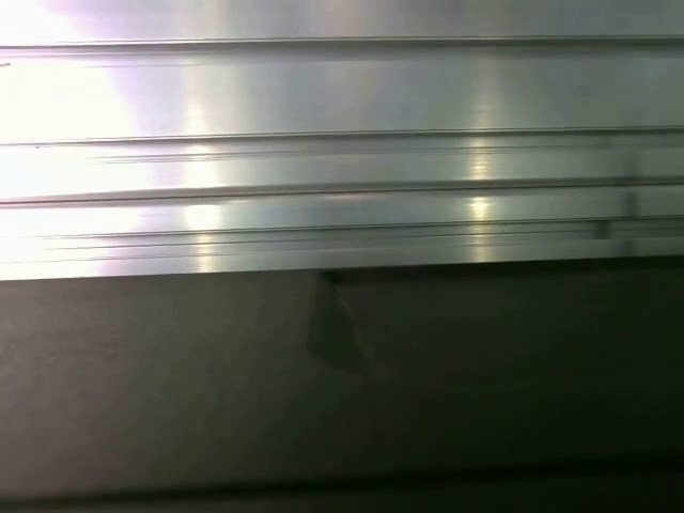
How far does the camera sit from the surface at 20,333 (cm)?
18.3 centimeters
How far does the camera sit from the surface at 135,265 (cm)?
20.2 centimeters
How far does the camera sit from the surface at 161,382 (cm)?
17.2 centimeters
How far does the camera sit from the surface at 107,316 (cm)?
18.8 centimeters
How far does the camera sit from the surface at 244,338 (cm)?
18.4 centimeters
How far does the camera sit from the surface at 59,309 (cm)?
19.2 centimeters
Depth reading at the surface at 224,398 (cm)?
17.1 centimeters
